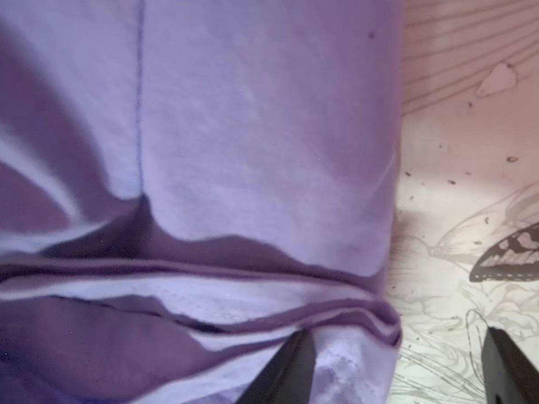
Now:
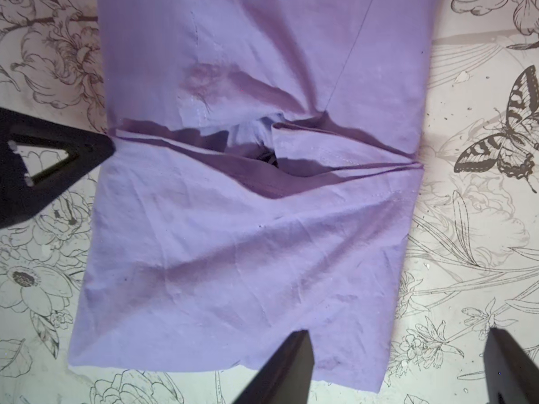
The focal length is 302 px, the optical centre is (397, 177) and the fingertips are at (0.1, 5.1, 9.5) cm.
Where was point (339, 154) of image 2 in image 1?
[200, 301]
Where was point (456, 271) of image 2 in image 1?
out of view
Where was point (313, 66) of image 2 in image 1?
[66, 83]
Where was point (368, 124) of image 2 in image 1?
[255, 226]
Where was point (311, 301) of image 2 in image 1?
out of view
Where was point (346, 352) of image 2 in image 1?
out of view
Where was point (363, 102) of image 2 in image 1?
[226, 181]
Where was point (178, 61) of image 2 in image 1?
out of view
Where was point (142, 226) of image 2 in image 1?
out of view
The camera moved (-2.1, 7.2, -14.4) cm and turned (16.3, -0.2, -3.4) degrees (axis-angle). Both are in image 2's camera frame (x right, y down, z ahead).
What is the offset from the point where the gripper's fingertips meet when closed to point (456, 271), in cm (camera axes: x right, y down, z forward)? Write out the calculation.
Match in image 1: out of view, so can't triangulate
Depth ≈ 25.5 cm
Right of the camera ≈ 5.0 cm
Down from the camera ≈ 7.5 cm
From the fingertips = (right, down, depth) - fingertips = (5.0, 7.5, 25.5) - (0.1, 5.1, 9.5) = (4.9, 2.4, 16.0) cm
Between the fingers? no
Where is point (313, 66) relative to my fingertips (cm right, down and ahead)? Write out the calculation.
Match in image 1: (66, 83)
Lens distortion: small
Without the rotation = (66, 83) rotated by (-16.3, 0.2, 3.4) degrees = (89, 154)
Disparity in x = 89 - 313 = -224 px
Pixels from centre = 89 - 397 = -308 px
Depth = (focal length * move right - pixels from centre * move ahead) / disparity = (302 * (-2.1) - (-308) * (-14.4)) / (-224) = (-634.2 - 4435.2) / (-224) = -5069.4 / (-224) = 22.6 cm
Right of the camera ≈ -6.3 cm
Down from the camera ≈ -7.7 cm
From the fingertips = (right, down, depth) - fingertips = (-6.3, -7.7, 22.6) - (0.1, 5.1, 9.5) = (-6.4, -12.8, 13.1) cm
Between the fingers? no
